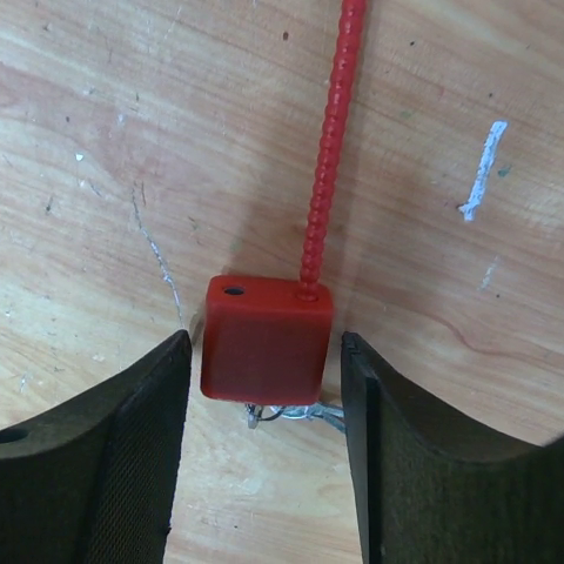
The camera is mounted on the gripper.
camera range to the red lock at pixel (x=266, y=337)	134 mm.
